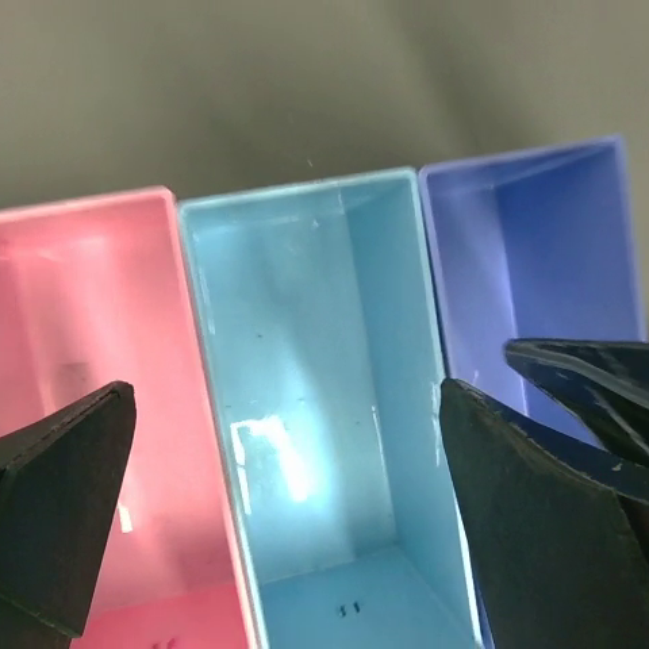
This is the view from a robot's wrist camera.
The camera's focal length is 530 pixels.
Input: The pink tray at [56, 300] - right of the hand or not? Reply YES or NO.
Output: NO
Input: How far should the hand move laterally to line up with the inner light blue tray at [308, 273]? Tell me briefly.
Output: 1.0 centimetres right, more or less.
